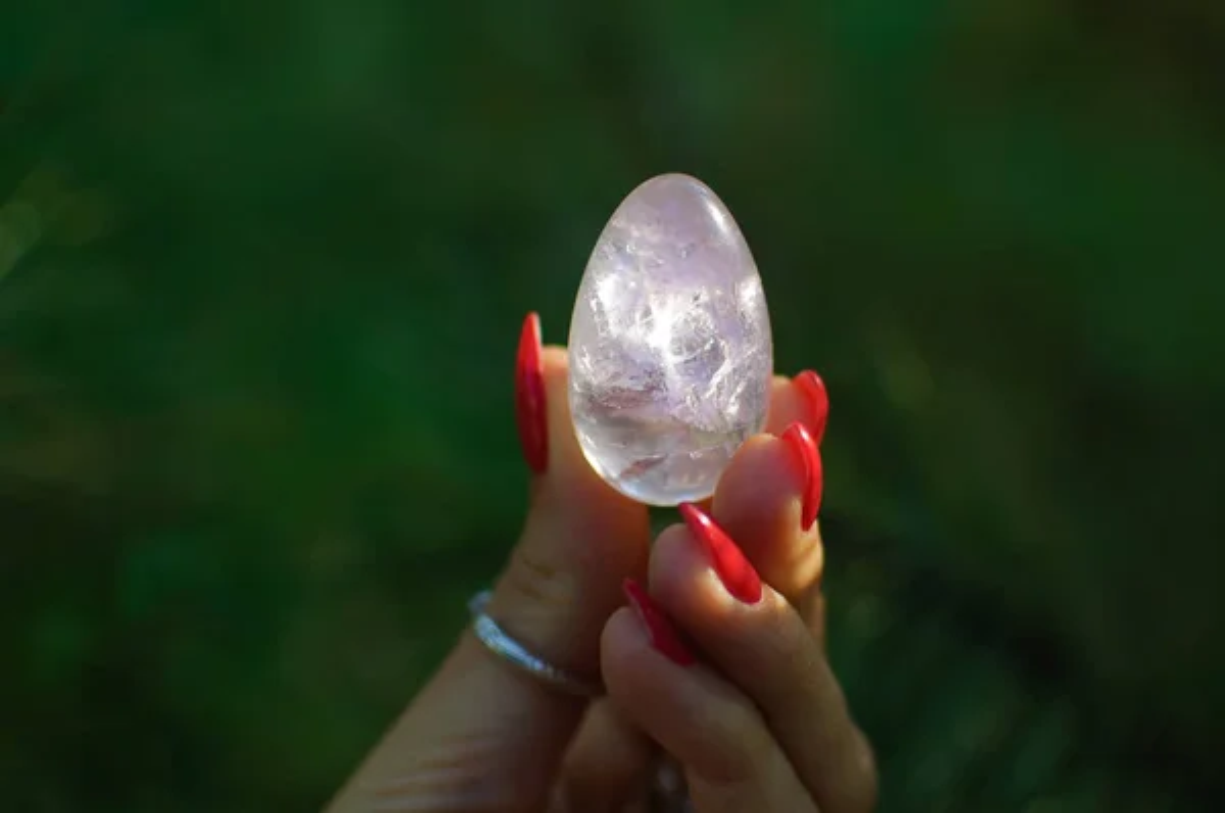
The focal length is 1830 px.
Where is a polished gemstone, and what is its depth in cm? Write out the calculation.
Pixel: (668, 344)
Opposite edges: (660, 503), (676, 176)
Span in pixels = sqrt((676 - 660)**2 + (503 - 176)**2) = 327 px
Physical span ~ 4.2 cm
Distance = focal length * physical span / span in pixels = 1830 * 4.2 / 327 = 23.5 cm
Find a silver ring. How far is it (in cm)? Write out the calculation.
Pixel: (521, 652)
Opposite edges: (468, 609), (599, 695)
Span in pixels = sqrt((599 - 468)**2 + (695 - 609)**2) = 157 px
Physical span ~ 2.2 cm
Distance = focal length * physical span / span in pixels = 1830 * 2.2 / 157 = 25.6 cm
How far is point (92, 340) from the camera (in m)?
0.339
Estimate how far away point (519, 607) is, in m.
0.258
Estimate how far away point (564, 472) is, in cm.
25.2
